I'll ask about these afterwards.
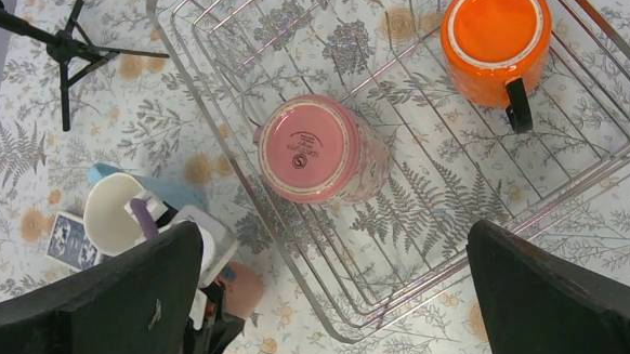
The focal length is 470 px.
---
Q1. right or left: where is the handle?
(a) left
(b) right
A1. (b) right

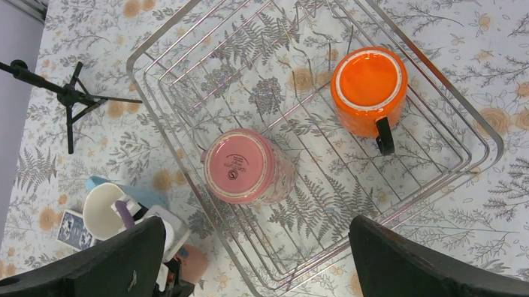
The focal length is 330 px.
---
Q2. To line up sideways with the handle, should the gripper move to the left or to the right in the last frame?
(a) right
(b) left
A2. (a) right

